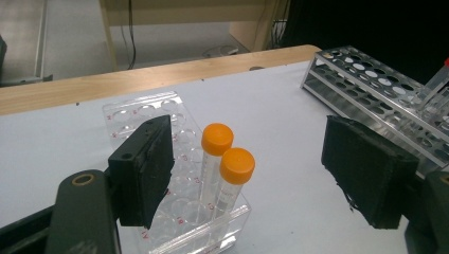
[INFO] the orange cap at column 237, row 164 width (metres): 0.020
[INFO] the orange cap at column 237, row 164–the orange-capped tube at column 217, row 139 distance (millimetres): 23
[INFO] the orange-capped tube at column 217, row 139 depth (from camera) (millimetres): 150
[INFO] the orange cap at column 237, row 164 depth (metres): 0.137
